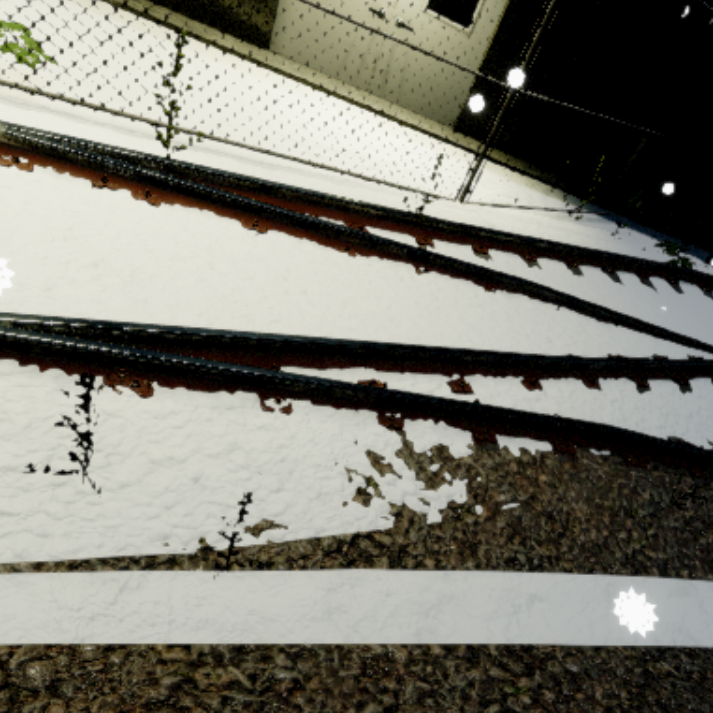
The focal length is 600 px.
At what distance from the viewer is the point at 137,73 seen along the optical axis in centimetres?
737

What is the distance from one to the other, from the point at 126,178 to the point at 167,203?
0.99 feet

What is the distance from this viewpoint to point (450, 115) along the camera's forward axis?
10372 millimetres

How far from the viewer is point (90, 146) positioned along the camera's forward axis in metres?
4.98

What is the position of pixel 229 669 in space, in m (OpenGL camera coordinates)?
(-0.55, -1.36, -2.54)

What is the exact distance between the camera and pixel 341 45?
9677 mm

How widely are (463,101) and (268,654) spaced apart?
9.59 meters

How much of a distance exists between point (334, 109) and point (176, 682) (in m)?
8.15

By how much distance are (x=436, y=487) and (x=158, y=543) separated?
1647 mm

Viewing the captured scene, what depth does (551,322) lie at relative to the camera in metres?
5.93

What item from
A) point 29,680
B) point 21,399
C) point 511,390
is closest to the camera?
point 29,680

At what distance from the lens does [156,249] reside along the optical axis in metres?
4.59

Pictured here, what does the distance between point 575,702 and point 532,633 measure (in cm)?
44

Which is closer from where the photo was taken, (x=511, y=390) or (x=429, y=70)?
(x=511, y=390)

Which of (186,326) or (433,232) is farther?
(433,232)

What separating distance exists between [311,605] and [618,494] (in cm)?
261

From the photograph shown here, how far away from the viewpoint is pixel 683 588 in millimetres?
3856

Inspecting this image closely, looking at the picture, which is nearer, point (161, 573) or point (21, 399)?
point (161, 573)

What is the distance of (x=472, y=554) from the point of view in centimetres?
345

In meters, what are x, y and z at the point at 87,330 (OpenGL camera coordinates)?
(-1.38, 0.10, -3.46)

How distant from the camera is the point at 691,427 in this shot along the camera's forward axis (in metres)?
5.40

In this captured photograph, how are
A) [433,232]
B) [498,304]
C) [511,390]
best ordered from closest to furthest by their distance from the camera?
1. [511,390]
2. [498,304]
3. [433,232]

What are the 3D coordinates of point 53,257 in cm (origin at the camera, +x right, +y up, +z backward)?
(-181, 56, -414)
